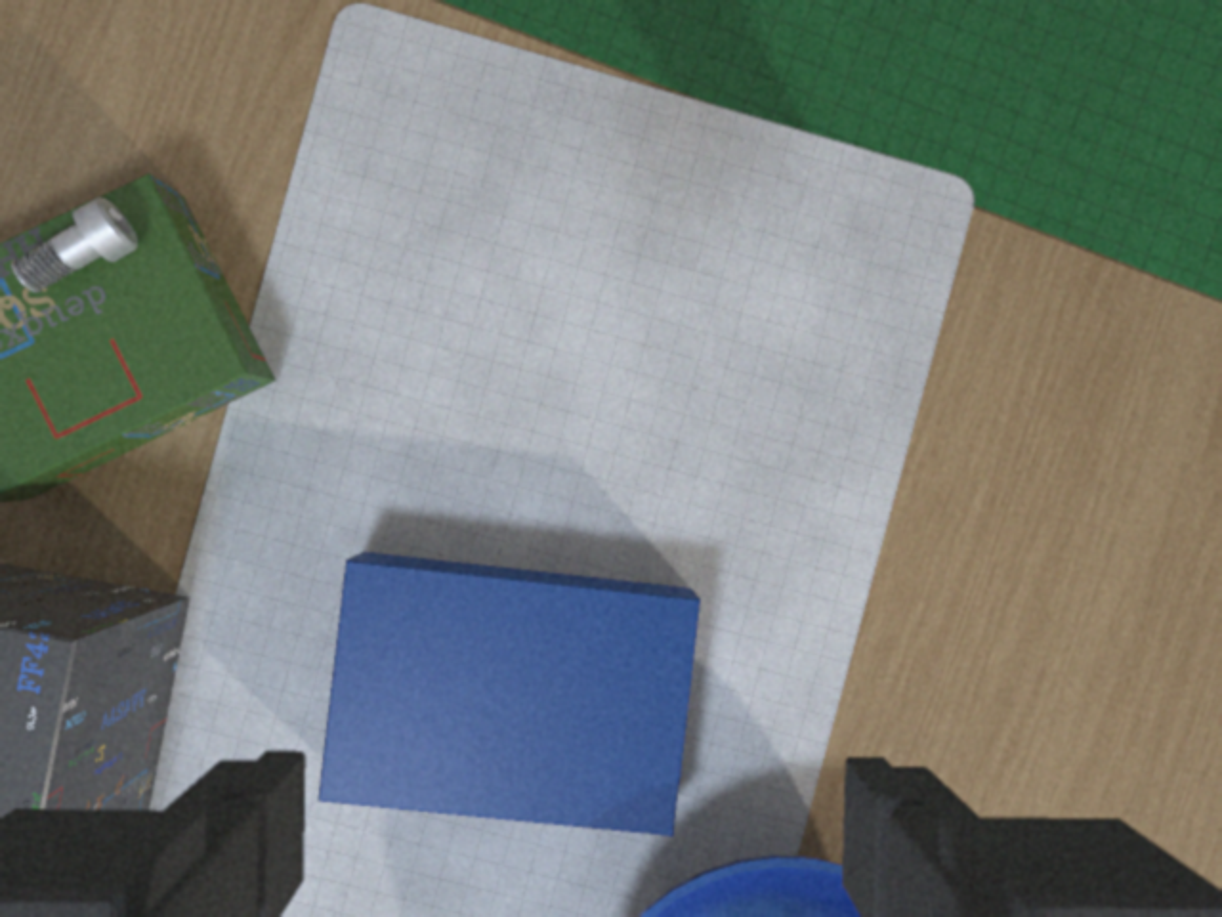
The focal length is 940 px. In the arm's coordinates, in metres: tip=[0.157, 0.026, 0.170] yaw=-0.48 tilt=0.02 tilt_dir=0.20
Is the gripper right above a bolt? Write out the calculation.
Bolt: pixel (77, 245)
Going straight down, the gripper lands at: (572, 620)
Error right in the image ≈ -0.160 m
Error up in the image ≈ 0.119 m
Image right, in the arm's axes = (cos(yaw), sin(yaw)) = (cos(-0.48), sin(-0.48)) = (0.887, -0.462)
Image up, in the arm's axes = (-sin(yaw), cos(yaw)) = (0.462, 0.887)
Move = error right * image right + error up * image up = -0.160 * (0.887, -0.462) + 0.119 * (0.462, 0.887) = (-0.087, 0.179) m
Goal = tip + move = (0.157, 0.026) + (-0.087, 0.179) = (0.070, 0.205) m
Distance to move = sqrt((-0.087)^2 + 0.179^2) = 0.199 m
Lined up (within 0.02 m)? 0.199 >= 0.02, so no
